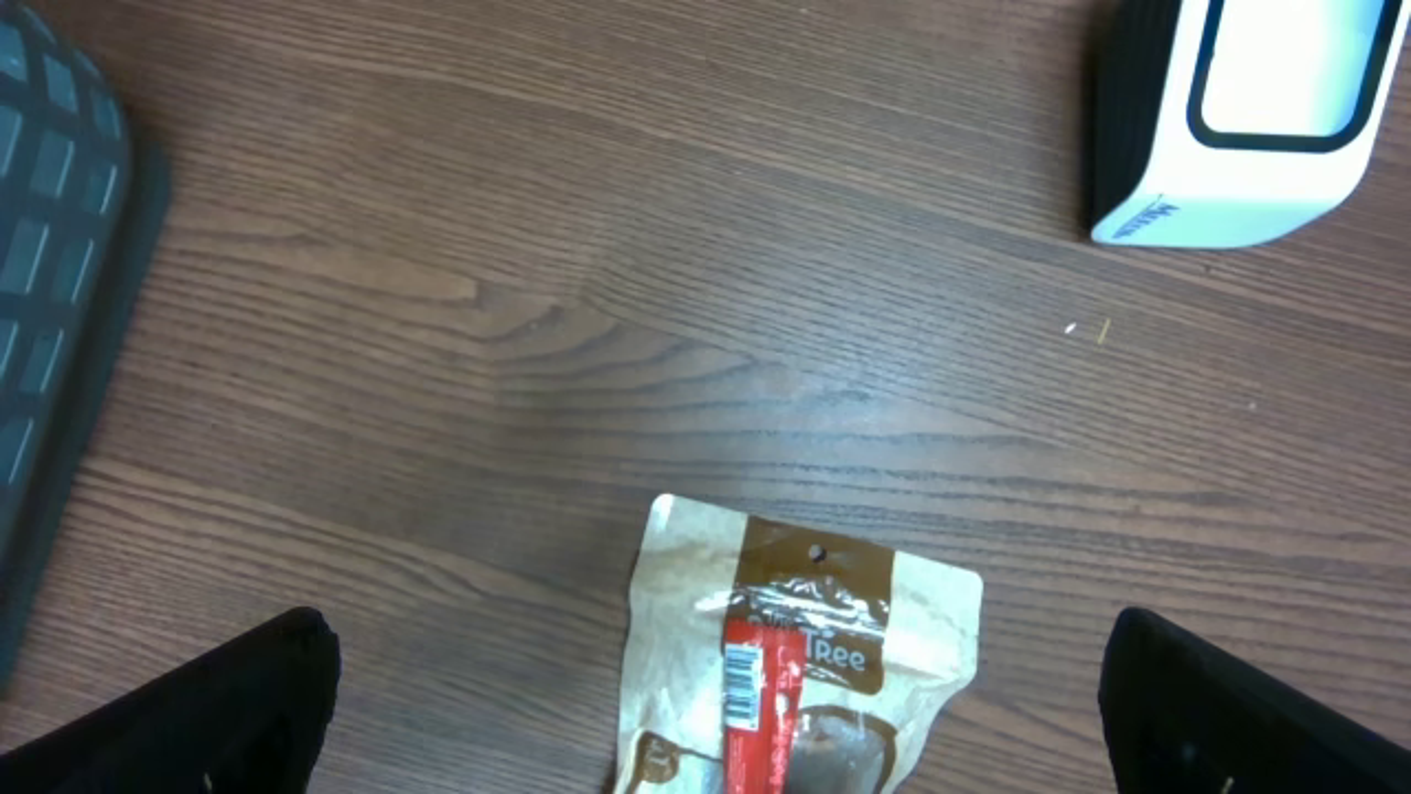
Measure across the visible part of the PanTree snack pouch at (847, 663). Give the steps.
True size ≈ 15.8 cm
Edge pixels: (628, 642), (972, 676)
Size in the image = √((972 − 628)² + (676 − 642)²) = 346 px
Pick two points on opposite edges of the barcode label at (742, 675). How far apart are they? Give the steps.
True size ≈ 3.4 cm
Edge pixels: (742, 645), (742, 728)
Size in the image = 728 − 645 = 83 px
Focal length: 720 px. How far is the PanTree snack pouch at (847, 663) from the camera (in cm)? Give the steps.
Distance from the camera = focal length × true size / size in the image = 720 × 15.8 / 346 = 32.9 cm
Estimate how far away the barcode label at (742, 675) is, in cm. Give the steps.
Distance from the camera = focal length × true size / size in the image = 720 × 3.4 / 83 = 29.5 cm
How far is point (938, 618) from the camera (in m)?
0.32
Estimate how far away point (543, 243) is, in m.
0.34
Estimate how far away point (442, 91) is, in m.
0.34
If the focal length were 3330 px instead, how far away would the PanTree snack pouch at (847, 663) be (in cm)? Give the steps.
Distance from the camera = focal length × true size / size in the image = 3330 × 15.8 / 346 = 152.1 cm
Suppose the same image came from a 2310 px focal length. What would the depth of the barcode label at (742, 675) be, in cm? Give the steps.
Distance from the camera = focal length × true size / size in the image = 2310 × 3.4 / 83 = 94.6 cm
